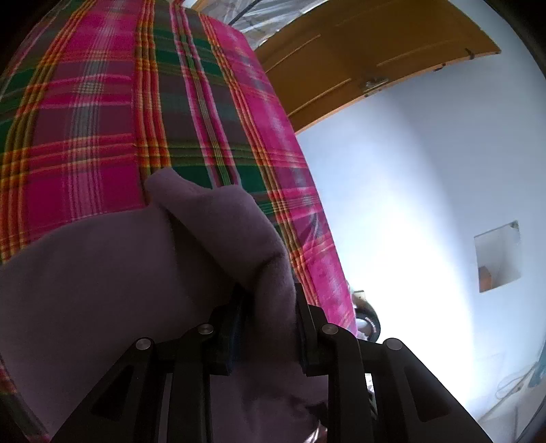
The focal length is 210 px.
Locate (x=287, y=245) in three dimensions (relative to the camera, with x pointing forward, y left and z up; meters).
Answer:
(0.248, -0.019, -0.015)

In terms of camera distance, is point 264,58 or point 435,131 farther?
point 264,58

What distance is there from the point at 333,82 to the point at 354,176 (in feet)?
2.17

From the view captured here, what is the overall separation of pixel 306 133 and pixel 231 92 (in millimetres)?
1419

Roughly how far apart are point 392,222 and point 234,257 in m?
1.40

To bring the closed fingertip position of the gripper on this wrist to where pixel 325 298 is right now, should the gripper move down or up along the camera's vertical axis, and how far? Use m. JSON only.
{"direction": "down", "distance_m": 0.060}

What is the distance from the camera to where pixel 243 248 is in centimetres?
11.1

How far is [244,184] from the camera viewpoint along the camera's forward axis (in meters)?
0.22

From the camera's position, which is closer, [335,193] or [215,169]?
[215,169]

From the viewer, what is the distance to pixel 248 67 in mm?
309

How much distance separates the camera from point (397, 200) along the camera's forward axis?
46.51 inches

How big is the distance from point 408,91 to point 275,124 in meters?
1.30

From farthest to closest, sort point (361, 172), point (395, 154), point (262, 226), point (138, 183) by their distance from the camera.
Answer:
point (361, 172) > point (395, 154) > point (138, 183) > point (262, 226)

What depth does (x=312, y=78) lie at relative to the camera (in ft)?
3.66

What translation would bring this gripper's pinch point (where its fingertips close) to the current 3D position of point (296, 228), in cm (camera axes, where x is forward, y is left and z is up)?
(14.4, -3.3, 4.0)

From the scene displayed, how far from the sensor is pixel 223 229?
0.12 meters

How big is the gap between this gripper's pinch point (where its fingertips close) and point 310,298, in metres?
0.14

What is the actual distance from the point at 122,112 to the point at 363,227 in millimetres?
1484

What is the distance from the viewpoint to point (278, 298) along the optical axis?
0.314 feet

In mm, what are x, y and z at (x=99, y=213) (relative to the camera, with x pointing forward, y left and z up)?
(109, 120, 14)

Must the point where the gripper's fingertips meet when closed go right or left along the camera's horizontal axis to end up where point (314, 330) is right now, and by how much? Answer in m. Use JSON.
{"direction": "right", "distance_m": 0.019}

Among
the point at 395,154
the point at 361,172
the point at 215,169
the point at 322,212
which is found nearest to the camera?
the point at 215,169

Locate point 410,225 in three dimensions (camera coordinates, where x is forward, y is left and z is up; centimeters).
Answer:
(115.4, -90.7, 5.1)

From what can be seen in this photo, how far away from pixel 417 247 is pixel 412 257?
0.256 ft

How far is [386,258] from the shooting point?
1311mm

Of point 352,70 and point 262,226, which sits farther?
point 352,70

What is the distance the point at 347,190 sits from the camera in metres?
1.41
